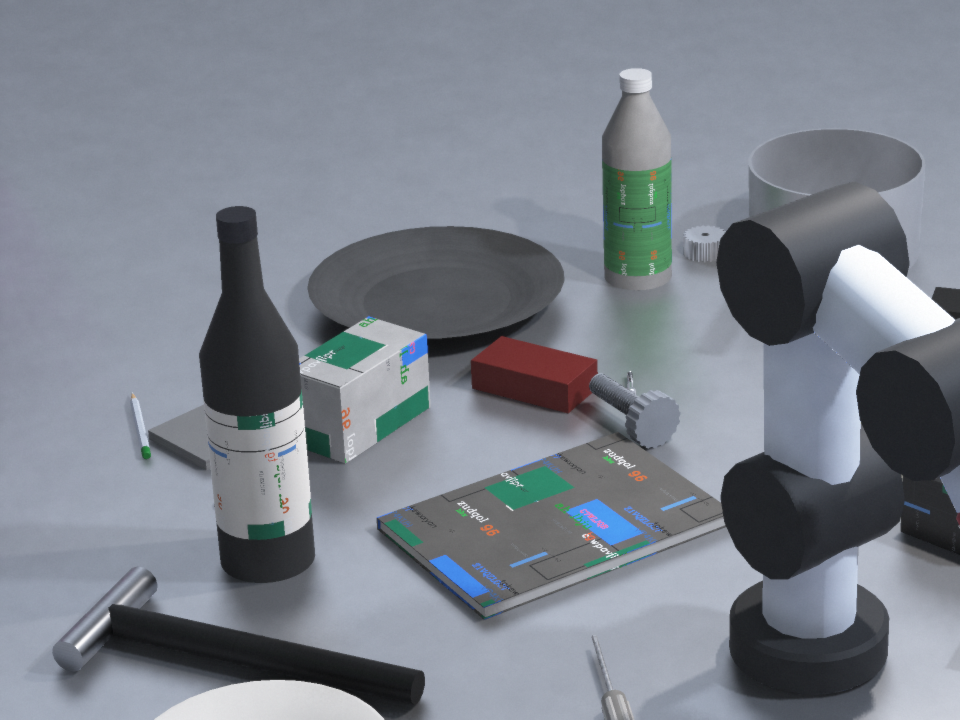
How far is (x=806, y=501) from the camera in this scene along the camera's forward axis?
1.736m

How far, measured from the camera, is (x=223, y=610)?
6.348 ft

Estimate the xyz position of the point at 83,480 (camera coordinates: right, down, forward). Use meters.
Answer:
(-0.337, 0.102, 2.122)

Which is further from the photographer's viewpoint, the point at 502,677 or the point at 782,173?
the point at 782,173

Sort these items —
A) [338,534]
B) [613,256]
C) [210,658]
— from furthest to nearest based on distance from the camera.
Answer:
[613,256] > [338,534] > [210,658]

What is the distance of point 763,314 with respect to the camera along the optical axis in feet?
5.554

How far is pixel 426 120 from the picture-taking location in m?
2.806

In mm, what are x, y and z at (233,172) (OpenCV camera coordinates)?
(-266, -202, 2697)

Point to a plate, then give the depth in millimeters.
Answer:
[437, 280], 2430 millimeters

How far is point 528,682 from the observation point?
183.3 cm

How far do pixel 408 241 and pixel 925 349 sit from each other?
3.171 feet

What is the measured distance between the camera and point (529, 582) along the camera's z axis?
6.334ft

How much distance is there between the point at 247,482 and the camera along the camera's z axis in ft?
6.316

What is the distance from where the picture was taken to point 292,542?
1960 mm

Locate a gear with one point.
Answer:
[702,243]

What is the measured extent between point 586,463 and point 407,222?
0.551m

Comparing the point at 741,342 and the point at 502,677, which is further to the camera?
the point at 741,342

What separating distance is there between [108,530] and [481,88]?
1.001 metres

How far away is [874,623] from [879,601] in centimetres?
3.0
